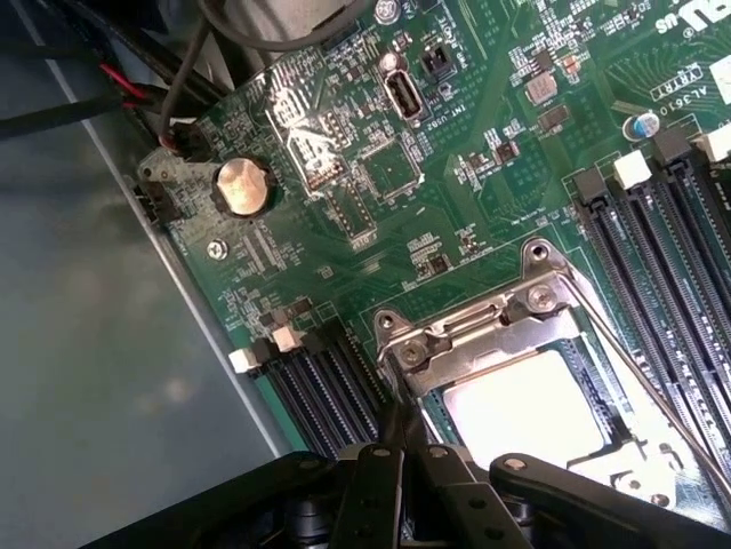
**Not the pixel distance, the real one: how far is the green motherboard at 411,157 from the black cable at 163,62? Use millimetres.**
100

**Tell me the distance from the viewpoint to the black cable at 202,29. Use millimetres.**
133

